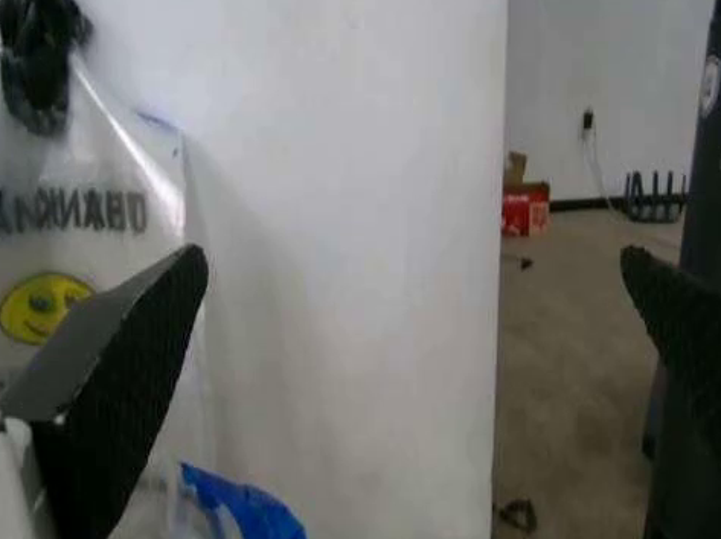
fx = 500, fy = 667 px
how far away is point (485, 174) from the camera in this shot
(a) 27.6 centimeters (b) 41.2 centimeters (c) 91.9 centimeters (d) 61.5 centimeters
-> (d) 61.5 centimeters
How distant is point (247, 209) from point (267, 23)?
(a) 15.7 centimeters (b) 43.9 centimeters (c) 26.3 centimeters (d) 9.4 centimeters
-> (a) 15.7 centimeters
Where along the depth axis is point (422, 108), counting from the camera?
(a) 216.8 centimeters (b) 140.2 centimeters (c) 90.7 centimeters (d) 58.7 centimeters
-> (d) 58.7 centimeters
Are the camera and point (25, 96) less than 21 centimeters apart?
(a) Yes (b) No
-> (b) No
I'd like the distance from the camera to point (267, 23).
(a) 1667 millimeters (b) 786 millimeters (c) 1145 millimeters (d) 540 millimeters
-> (d) 540 millimeters
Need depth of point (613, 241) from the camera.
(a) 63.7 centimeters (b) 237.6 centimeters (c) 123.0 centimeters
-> (b) 237.6 centimeters
